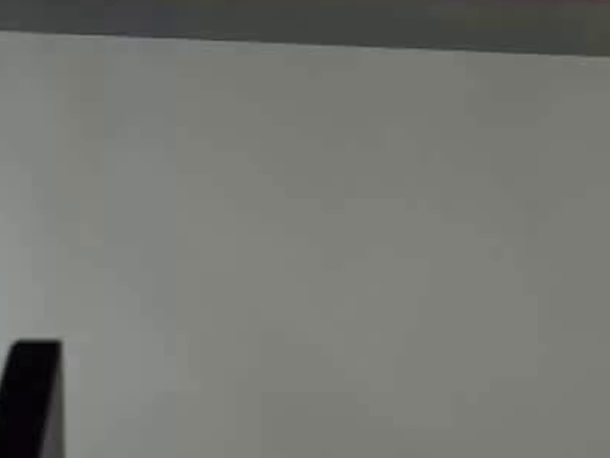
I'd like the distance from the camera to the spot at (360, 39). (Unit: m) 0.614 m
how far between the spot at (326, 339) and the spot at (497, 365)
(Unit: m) 0.109 m
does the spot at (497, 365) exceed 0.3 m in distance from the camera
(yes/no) Yes
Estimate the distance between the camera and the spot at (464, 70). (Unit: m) 0.635 m
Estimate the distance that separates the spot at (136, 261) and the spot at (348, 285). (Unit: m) 0.123 m
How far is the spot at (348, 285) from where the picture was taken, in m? 0.636 m
